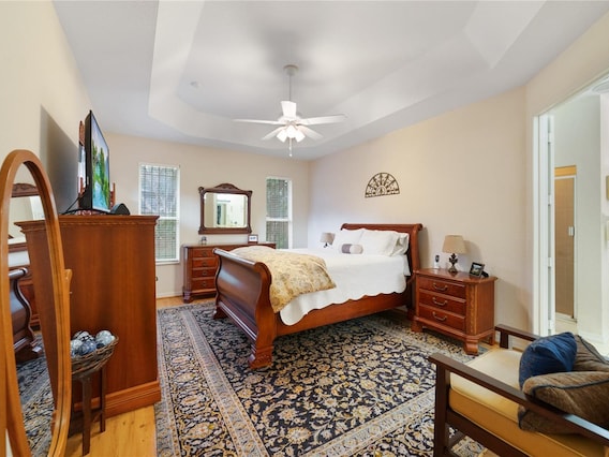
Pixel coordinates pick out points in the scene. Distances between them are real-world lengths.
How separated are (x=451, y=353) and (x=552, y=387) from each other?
6.26 ft

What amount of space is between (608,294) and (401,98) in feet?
10.6

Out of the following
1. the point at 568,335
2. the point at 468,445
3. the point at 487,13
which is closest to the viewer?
the point at 568,335

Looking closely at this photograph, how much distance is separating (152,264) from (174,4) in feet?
6.11

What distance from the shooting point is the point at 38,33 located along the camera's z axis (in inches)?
61.6

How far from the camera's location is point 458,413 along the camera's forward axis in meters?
1.30

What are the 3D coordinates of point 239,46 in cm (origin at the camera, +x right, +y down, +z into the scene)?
(-61, -174, 269)

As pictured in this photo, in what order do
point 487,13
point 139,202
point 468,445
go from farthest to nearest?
point 139,202 > point 487,13 > point 468,445

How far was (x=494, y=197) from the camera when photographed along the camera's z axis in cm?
297

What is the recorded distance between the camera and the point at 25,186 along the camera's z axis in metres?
1.10

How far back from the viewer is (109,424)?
1.78 metres

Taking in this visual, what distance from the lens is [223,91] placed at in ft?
11.9

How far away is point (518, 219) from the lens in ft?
9.06

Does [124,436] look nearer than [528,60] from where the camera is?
Yes

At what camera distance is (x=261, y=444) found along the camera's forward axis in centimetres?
160

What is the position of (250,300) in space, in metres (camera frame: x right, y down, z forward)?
(-0.51, 0.69, 2.70)

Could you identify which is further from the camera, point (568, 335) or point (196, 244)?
point (196, 244)

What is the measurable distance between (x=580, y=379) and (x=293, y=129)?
293cm

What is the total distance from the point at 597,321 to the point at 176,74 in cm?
535

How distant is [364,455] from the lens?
150 cm

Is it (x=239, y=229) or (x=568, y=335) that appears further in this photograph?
(x=239, y=229)

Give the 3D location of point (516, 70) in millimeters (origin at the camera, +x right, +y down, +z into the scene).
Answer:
(1943, -1448, 2464)

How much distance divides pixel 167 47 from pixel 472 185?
11.2 feet
